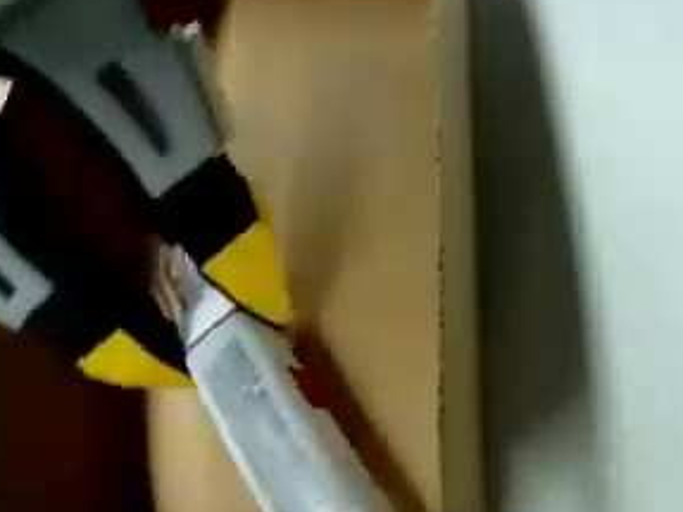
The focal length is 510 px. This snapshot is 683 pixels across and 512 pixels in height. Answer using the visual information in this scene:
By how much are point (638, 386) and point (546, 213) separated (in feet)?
0.215

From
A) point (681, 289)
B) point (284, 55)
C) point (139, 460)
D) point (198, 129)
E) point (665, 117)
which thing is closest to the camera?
point (198, 129)

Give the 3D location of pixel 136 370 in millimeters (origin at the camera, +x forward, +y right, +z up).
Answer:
(147, -66, -33)

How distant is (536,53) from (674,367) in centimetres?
13.3

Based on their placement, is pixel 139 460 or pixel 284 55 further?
pixel 284 55

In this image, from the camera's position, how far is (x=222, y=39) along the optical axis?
25.0cm

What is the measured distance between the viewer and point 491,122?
179 millimetres

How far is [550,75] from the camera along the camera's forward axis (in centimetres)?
17.7

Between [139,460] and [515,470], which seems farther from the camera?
[139,460]

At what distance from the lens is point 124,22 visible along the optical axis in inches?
3.47

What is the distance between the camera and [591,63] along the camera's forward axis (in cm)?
17.3

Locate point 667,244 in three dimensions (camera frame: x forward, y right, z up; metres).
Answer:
(0.140, 0.106, 0.006)

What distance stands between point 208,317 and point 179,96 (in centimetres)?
7.2

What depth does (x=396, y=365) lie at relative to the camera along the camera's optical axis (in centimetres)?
15.6

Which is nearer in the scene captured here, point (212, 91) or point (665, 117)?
point (212, 91)

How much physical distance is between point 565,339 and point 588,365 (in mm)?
11

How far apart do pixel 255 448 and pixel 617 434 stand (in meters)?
0.108

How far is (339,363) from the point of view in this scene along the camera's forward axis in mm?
164

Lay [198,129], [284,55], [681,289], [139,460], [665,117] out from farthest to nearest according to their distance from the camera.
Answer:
1. [284,55]
2. [139,460]
3. [665,117]
4. [681,289]
5. [198,129]

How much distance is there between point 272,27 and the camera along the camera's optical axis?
0.237 m

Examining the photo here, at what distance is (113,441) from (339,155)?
0.146 metres

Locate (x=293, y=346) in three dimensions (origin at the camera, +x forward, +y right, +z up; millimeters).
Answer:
(172, -17, -31)

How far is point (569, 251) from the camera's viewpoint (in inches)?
5.98
